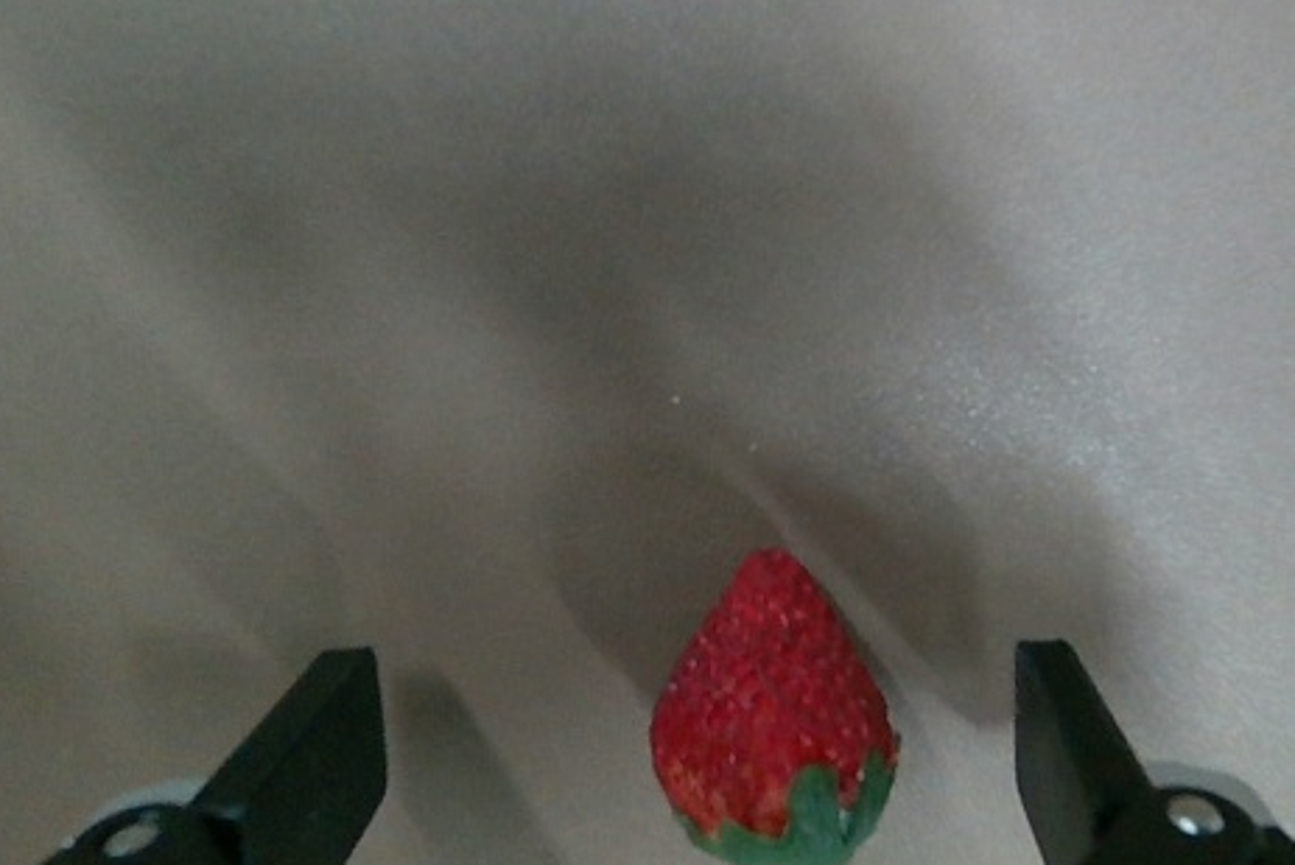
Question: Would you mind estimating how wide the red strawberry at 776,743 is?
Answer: 31mm

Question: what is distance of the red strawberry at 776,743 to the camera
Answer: 132mm

